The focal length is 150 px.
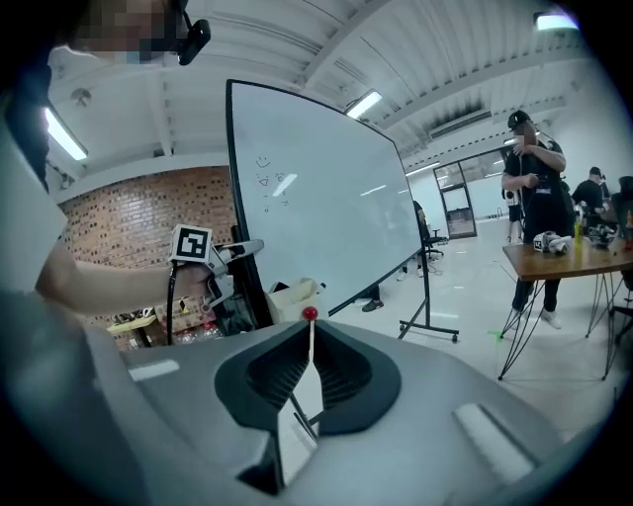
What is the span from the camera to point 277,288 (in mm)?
315

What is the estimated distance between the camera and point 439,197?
11.022ft

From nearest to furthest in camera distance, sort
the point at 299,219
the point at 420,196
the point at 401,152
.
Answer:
1. the point at 299,219
2. the point at 401,152
3. the point at 420,196

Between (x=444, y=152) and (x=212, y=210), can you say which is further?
(x=444, y=152)

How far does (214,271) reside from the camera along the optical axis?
8.60 inches

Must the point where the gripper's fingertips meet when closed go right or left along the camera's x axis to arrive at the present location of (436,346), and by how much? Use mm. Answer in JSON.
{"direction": "right", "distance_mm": 920}

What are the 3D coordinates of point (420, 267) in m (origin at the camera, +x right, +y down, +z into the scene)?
(1.734, 0.304, 2.221)

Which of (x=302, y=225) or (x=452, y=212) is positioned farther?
(x=452, y=212)

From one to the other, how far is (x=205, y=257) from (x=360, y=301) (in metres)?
1.978

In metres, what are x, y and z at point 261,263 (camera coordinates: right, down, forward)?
(-0.122, 0.030, 0.312)

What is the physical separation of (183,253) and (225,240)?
5.318 feet

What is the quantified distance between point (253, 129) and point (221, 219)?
1.545 meters

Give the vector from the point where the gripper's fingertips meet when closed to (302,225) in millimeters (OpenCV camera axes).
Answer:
(-33, -113, 267)

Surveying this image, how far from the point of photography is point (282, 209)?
350 millimetres

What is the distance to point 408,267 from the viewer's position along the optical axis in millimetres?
2616

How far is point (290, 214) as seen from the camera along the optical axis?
360 mm

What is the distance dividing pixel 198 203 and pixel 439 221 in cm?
523.4

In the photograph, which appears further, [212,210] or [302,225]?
[212,210]

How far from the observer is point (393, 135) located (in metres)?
2.184

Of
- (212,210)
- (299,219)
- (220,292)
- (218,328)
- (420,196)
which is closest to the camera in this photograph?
(220,292)

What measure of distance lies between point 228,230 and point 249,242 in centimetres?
160.3

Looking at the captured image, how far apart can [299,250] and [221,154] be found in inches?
83.30

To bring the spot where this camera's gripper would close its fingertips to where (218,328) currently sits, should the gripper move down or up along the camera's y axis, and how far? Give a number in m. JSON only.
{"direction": "down", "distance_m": 0.690}

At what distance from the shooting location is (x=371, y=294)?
183.9 cm

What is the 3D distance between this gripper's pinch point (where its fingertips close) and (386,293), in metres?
2.151

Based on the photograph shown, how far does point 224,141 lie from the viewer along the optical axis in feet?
5.006

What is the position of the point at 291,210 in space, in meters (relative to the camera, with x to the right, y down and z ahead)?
(-0.066, -0.098, 0.363)
